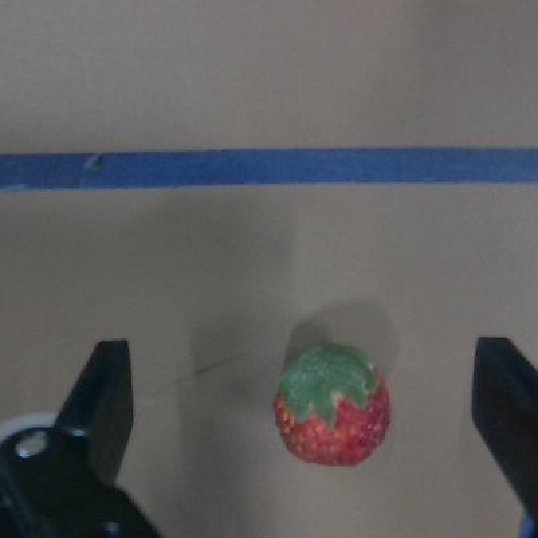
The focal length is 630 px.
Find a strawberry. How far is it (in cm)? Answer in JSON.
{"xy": [333, 407], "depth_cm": 15.9}
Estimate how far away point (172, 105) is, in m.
0.159
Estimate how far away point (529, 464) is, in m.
0.117
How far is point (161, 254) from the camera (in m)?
0.172
